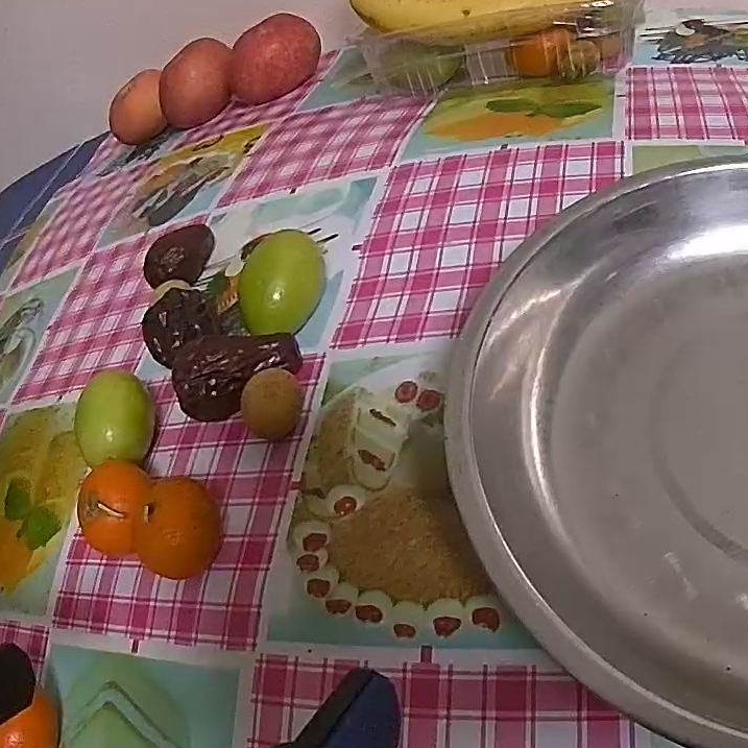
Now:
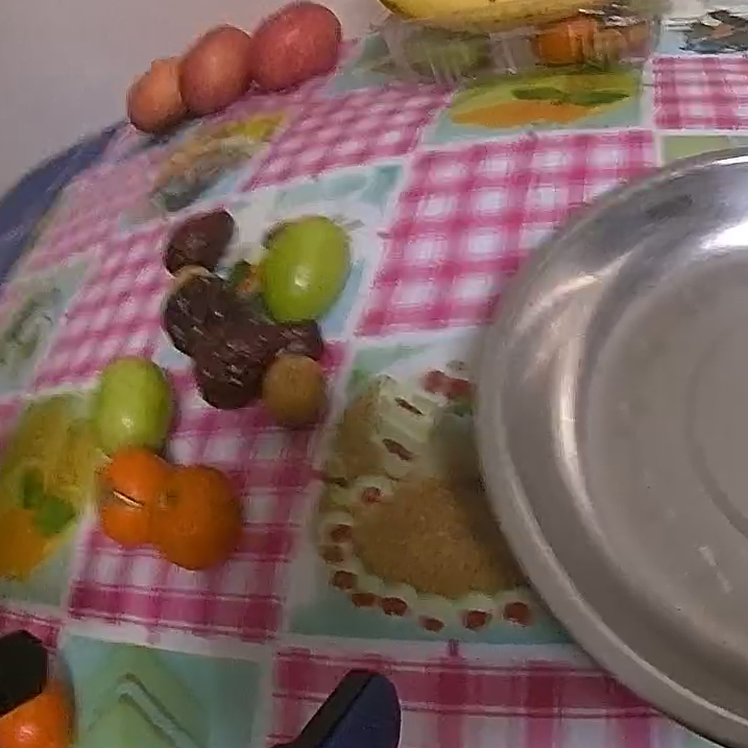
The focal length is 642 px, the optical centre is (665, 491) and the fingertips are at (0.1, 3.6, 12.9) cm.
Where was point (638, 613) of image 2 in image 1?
[605, 619]
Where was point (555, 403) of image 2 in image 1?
[523, 413]
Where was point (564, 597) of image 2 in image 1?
[531, 603]
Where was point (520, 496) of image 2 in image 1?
[487, 505]
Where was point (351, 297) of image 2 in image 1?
[326, 311]
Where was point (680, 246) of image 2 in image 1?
[647, 257]
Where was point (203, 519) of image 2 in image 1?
[183, 530]
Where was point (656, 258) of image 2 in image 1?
[623, 269]
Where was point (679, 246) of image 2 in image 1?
[646, 257]
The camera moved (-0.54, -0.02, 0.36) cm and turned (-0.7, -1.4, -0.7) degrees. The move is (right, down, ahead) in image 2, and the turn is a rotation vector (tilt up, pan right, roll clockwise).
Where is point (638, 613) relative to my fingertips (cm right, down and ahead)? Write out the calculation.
Match in image 1: (605, 619)
Lens distortion: small
Corrected for the turn = (605, 619) rotated by (0.7, 1.4, 0.7) degrees = (619, 610)
Parallax in x = 619 - 638 = -19 px
Pixels from centre = 619 - 665 = -46 px
Depth = (focal length * move right - pixels from centre * move ahead) / parallax = (642 * (-0.54) - (-46) * 0.36) / (-19) = (-346.68 - (-16.56)) / (-19) = -330.12 / (-19) = 17.4 cm
Right of the camera = (x - centre x) * depth / focal length = (638 - 665) * 17.4 / 642 = -0.7 cm
Down from the camera = (y - centre y) * depth / focal length = (613 - 491) * 17.4 / 642 = 3.3 cm
From the fingertips = (right, down, depth) - fingertips = (-0.7, 3.3, 17.4) - (0.1, 3.6, 12.9) = (-0.8, -0.3, 4.5) cm
Between the fingers? no
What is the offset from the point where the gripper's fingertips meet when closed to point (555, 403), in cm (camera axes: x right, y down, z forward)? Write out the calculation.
Match in image 1: (523, 413)
Lens distortion: too large to triangulate
Depth ~ 19.9 cm
Right of the camera = (x - centre x) * depth / focal length = (555 - 665) * 19.9 / 642 = -3.4 cm
Down from the camera = (y - centre y) * depth / focal length = (403 - 491) * 19.9 / 642 = -2.7 cm
From the fingertips = (right, down, depth) - fingertips = (-3.4, -2.7, 19.9) - (0.1, 3.6, 12.9) = (-3.5, -6.3, 7.0) cm
Between the fingers? no
